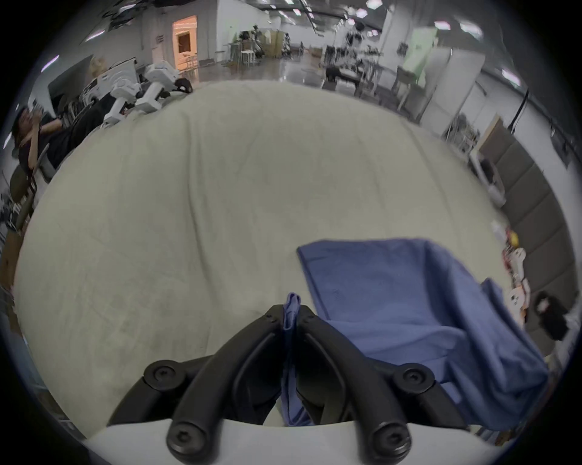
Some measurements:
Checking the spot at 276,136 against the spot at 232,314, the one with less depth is the spot at 232,314.
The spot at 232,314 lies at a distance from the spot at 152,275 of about 3.8 inches.
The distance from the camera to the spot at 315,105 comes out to 15.6 inches.
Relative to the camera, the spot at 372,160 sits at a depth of 11.3 inches.
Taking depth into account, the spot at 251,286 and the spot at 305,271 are 2.1 inches apart.
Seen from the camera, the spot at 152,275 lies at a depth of 5.4 inches.
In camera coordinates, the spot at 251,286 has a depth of 6.0 inches.
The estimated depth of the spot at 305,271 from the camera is 6.6 inches.
